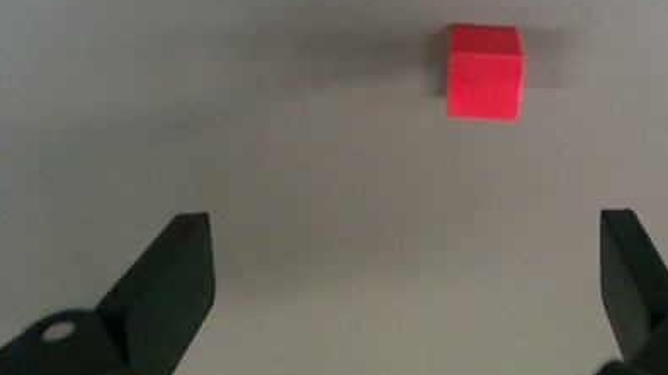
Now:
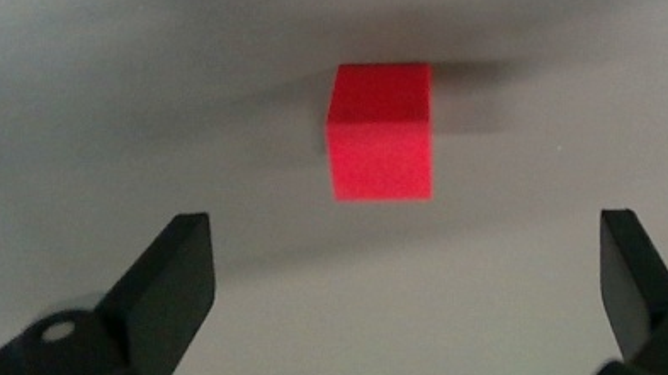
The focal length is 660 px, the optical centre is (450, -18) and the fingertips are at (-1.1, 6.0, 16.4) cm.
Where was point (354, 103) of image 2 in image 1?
[466, 41]
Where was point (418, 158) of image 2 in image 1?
[512, 86]
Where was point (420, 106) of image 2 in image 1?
[515, 48]
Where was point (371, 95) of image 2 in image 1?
[478, 39]
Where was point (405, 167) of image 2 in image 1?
[501, 92]
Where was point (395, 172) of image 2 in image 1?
[493, 95]
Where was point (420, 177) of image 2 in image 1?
[511, 101]
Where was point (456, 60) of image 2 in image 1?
[538, 27]
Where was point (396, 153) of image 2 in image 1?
[496, 80]
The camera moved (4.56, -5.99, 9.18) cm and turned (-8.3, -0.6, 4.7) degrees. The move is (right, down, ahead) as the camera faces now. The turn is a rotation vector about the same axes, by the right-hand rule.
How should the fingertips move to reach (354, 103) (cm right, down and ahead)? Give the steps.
In image 1: (466, 41)
Lens distortion: small
Without the rotation = (466, 41) rotated by (8.3, 0.6, -4.7) degrees = (474, -56)
Shift in y = -56 − 103 = -159 px
Pixels from centre = -56 − (-18) = -38 px
Depth = (focal length × move down − pixels from centre × move ahead) ÷ shift = (660 × (-5.99) − (-38) × 9.18) ÷ (-159) = (-3953.4 − (-348.84)) ÷ (-159) = -3604.56 ÷ (-159) = 22.7 cm
Right of the camera = (x − centre x) × depth ÷ focal length = (354 − 450) × 22.7 ÷ 660 = -3.3 cm
Down from the camera = (y − centre y) × depth ÷ focal length = (103 − (-18)) × 22.7 ÷ 660 = 4.2 cm
Offset = (right, down, depth) − fingertips = (-3.3, 4.2, 22.7) − (-1.1, 6.0, 16.4) = (-2.2, -1.8, 6.3) cm
Would the fingertips close on that exact spot? no
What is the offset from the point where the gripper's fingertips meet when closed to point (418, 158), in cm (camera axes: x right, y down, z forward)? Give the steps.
In image 1: (512, 86)
Lens distortion: small
Without the rotation = (512, 86) rotated by (8.3, 0.6, -4.7) degrees = (523, -16)
Shift in y = -16 − 158 = -174 px
Pixels from centre = -16 − (-18) = 2 px
Depth = (focal length × move down − pixels from centre × move ahead) ÷ shift = (660 × (-5.99) − 2 × 9.18) ÷ (-174) = (-3953.4 − 18.36) ÷ (-174) = -3971.76 ÷ (-174) = 22.8 cm
Right of the camera = (x − centre x) × depth ÷ focal length = (418 − 450) × 22.8 ÷ 660 = -1.1 cm
Down from the camera = (y − centre y) × depth ÷ focal length = (158 − (-18)) × 22.8 ÷ 660 = 6.1 cm
Offset = (right, down, depth) − fingertips = (-1.1, 6.1, 22.8) − (-1.1, 6.0, 16.4) = (0.0, 0.1, 6.4) cm
Would the fingertips close on that exact spot? no
